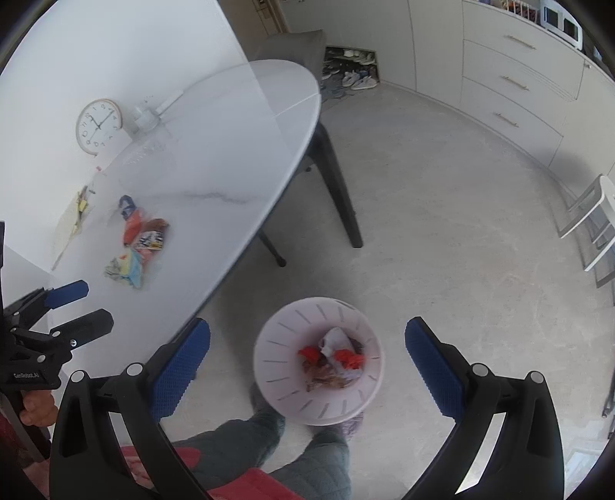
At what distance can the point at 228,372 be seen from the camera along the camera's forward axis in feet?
3.179

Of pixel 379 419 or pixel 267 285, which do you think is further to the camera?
pixel 267 285

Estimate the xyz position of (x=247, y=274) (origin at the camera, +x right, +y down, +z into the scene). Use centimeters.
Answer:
(-29.5, 10.2, 116.4)

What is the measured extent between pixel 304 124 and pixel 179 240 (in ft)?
0.917

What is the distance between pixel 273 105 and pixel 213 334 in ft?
3.406

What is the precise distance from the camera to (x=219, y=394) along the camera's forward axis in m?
0.930

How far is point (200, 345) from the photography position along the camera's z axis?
0.302ft

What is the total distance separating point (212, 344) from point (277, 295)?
0.422m

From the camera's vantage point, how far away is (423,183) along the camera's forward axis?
3.679ft

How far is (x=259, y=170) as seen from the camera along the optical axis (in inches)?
13.34

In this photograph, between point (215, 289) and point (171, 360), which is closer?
point (171, 360)

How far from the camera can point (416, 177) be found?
1.150m

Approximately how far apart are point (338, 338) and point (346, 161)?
1.069 m

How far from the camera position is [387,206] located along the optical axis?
1.120m

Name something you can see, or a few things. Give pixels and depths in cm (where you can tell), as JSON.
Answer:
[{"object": "bin", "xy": [269, 346], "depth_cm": 48.2}, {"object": "clock", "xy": [99, 127]}, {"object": "grey chair", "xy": [296, 46]}]

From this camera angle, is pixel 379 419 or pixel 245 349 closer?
pixel 379 419

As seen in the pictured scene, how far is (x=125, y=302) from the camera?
309 millimetres

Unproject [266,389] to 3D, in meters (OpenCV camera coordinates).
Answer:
(-0.080, 0.273, 0.418)
